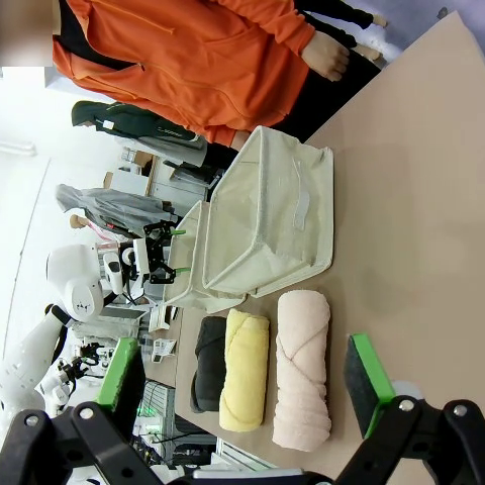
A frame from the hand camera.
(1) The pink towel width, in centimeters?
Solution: 6.9
